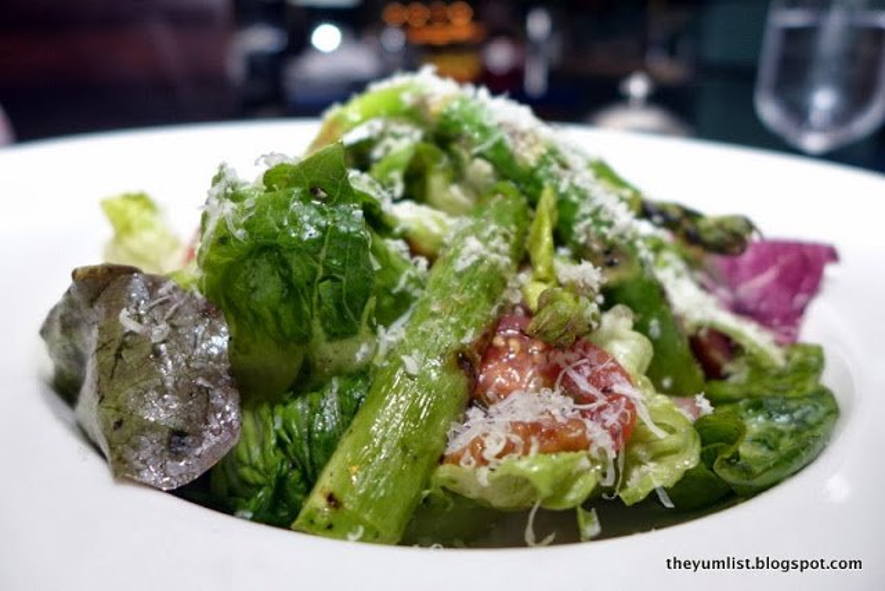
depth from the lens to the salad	24.4 cm
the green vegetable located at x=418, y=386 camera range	23.6 cm
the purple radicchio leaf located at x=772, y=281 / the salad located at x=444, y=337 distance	12.5 cm
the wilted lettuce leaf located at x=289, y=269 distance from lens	24.1 cm
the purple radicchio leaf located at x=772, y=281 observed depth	33.4 cm
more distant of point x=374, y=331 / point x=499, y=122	Point x=499, y=122
